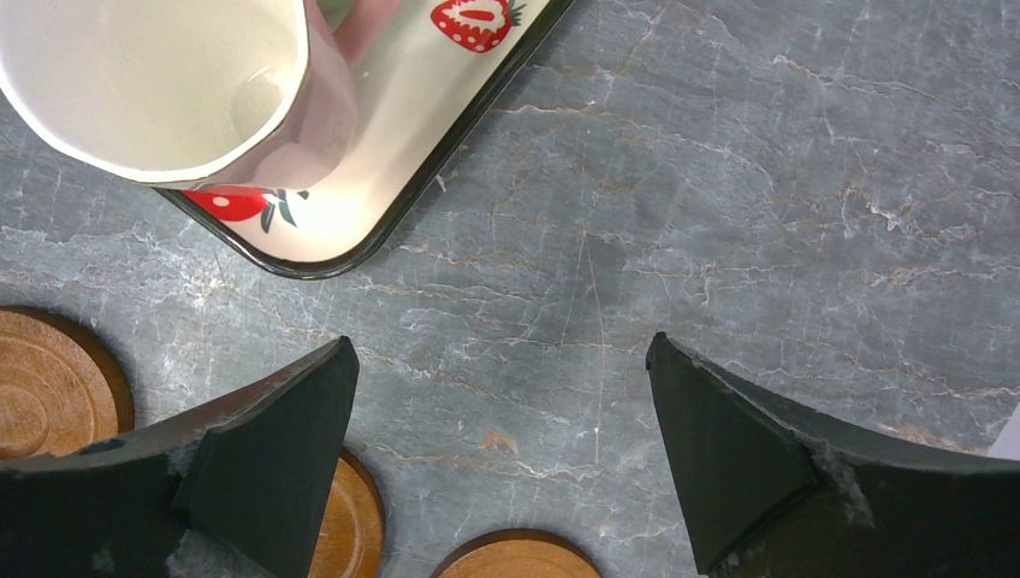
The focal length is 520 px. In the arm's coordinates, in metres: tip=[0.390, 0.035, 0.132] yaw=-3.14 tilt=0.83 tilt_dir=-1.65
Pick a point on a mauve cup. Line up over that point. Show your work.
Mauve cup: pixel (189, 93)
Where the gripper would land: (482, 308)
Offset right in the image ≈ -0.118 m
Offset up in the image ≈ 0.090 m
Image right, in the arm's axes = (cos(yaw), sin(yaw)) = (cos(-3.14), sin(-3.14)) = (-1.000, -0.002)
Image up, in the arm's axes = (-sin(yaw), cos(yaw)) = (0.002, -1.000)
Move = offset right * image right + offset up * image up = -0.118 * (-1.000, -0.002) + 0.090 * (0.002, -1.000) = (0.118, -0.090) m
Goal = tip + move = (0.390, 0.035) + (0.118, -0.090) = (0.508, -0.055) m
Length of the move = sqrt(0.118^2 + (-0.090)^2) = 0.148 m
Lined up before the move (within 0.02 m)? 0.148 >= 0.02, so no
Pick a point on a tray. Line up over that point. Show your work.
Tray: pixel (313, 231)
Where the gripper would land: (482, 308)
Offset right in the image ≈ -0.084 m
Offset up in the image ≈ 0.038 m
Image right, in the arm's axes = (cos(yaw), sin(yaw)) = (cos(-3.14), sin(-3.14)) = (-1.000, -0.002)
Image up, in the arm's axes = (-sin(yaw), cos(yaw)) = (0.002, -1.000)
Move = offset right * image right + offset up * image up = -0.084 * (-1.000, -0.002) + 0.038 * (0.002, -1.000) = (0.084, -0.038) m
Goal = tip + move = (0.390, 0.035) + (0.084, -0.038) = (0.474, -0.003) m
Length of the move = sqrt(0.084^2 + (-0.038)^2) = 0.092 m
Lined up before the move (within 0.02 m)? 0.092 >= 0.02, so no
